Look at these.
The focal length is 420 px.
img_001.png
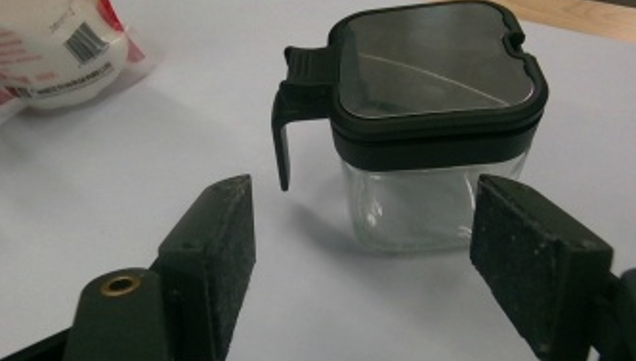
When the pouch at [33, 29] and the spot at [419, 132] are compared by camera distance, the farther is the pouch at [33, 29].
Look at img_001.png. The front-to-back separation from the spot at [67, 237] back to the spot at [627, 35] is 0.068 meters.
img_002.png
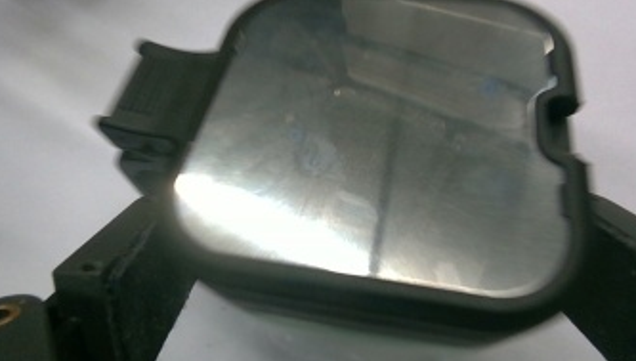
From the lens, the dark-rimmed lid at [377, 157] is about 0.071 meters away.
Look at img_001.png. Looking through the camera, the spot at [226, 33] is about 0.343 meters away.
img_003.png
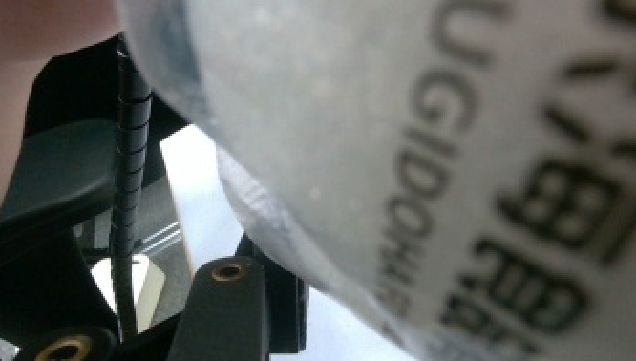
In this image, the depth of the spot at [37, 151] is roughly 0.261 meters.
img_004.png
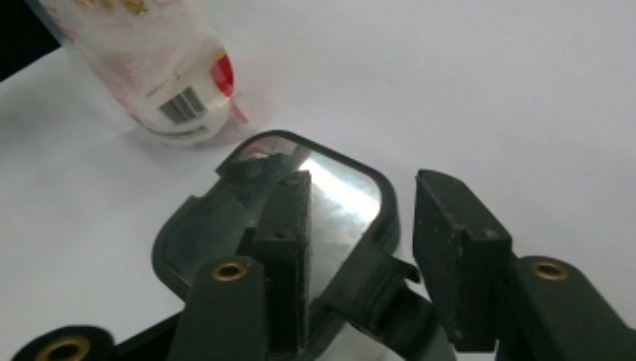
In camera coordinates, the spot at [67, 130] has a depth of 0.371 meters.
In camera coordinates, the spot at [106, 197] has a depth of 0.307 meters.
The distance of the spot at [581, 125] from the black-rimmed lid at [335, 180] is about 0.171 meters.
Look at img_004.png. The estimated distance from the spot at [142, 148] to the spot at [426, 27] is 0.243 meters.
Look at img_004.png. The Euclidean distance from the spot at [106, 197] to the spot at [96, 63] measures 0.101 meters.
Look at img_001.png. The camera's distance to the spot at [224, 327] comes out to 0.075 meters.
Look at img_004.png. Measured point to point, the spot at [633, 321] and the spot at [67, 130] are 0.420 meters apart.
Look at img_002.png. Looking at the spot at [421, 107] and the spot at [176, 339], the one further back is the spot at [176, 339].
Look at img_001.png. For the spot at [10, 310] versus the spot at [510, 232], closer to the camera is the spot at [510, 232].
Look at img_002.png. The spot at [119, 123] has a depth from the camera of 0.086 meters.
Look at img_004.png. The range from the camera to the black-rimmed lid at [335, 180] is 0.150 meters.
